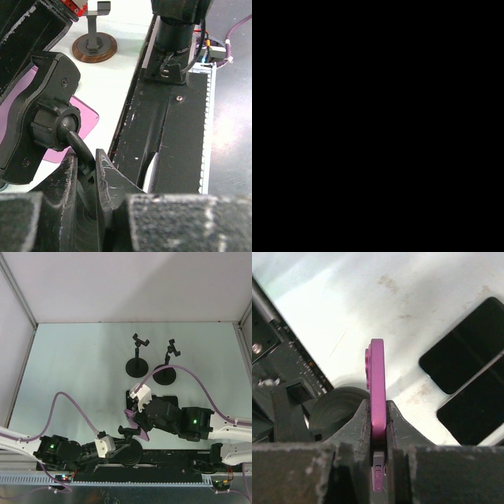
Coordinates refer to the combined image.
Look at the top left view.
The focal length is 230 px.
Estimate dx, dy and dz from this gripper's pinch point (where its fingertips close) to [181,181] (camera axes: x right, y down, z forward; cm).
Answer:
(9.6, 5.5, 16.2)

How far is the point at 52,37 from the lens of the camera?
135 mm

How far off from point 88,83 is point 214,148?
234 millimetres

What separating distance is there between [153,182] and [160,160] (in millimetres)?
33

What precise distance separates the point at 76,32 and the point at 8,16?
1.345ft

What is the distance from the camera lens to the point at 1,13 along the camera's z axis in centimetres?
11.1

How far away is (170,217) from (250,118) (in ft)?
1.26

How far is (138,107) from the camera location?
0.38 m

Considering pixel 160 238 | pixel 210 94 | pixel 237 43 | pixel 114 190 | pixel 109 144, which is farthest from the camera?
pixel 237 43

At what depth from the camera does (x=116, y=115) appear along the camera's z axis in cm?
37.2

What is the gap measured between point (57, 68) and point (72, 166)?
0.182ft

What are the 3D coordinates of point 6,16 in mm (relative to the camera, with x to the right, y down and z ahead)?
(-64, -59, 113)

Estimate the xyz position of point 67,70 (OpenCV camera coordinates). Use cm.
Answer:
(-3.4, -3.2, 12.8)

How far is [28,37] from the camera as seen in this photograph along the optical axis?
0.417 ft

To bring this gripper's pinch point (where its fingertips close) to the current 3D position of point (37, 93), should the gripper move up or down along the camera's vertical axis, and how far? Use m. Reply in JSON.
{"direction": "up", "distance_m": 0.036}

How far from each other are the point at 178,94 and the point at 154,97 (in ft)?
0.13

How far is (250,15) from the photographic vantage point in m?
0.53

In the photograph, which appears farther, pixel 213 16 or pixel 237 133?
pixel 213 16

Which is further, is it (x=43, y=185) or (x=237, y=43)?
(x=237, y=43)

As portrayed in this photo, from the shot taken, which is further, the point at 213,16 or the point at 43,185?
the point at 213,16

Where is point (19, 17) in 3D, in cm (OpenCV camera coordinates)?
(-5.9, -6.0, 11.7)

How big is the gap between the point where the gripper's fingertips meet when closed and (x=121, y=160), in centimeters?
18.2

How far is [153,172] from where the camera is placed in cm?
31.7

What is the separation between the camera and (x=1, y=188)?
291 mm

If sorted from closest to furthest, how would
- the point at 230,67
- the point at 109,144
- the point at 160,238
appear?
the point at 160,238 → the point at 109,144 → the point at 230,67

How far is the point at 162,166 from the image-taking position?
32.0cm

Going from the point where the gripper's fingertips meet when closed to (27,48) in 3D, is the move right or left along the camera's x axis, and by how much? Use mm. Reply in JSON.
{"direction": "left", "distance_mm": 35}
